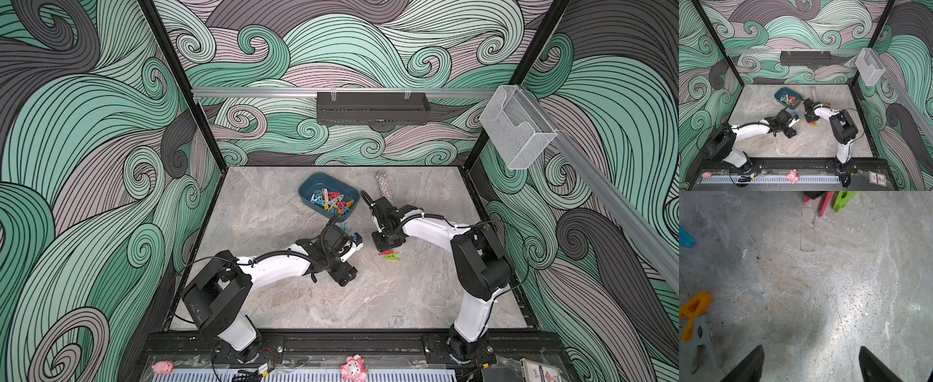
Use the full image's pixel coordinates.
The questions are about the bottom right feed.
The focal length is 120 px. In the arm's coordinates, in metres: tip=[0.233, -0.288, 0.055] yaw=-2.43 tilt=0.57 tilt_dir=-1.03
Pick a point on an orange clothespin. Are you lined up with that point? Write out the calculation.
Orange clothespin: pixel (688, 313)
Where the gripper would land: (807, 330)
Error right in the picture ≈ -0.124 m
Error up in the picture ≈ 0.023 m
Picture right, in the arm's axes = (cos(yaw), sin(yaw)) = (cos(-2.43), sin(-2.43)) = (-0.757, -0.653)
Picture up, in the arm's axes = (-sin(yaw), cos(yaw)) = (0.653, -0.757)
Move = error right × picture right + error up × picture up = -0.124 × (-0.757, -0.653) + 0.023 × (0.653, -0.757) = (0.109, 0.064) m
Target = tip + move = (0.233, -0.288) + (0.109, 0.064) = (0.342, -0.224) m
Distance to move = √(0.109² + 0.064²) = 0.126 m
Lined up (within 0.02 m)? 0.126 ≥ 0.02, so no
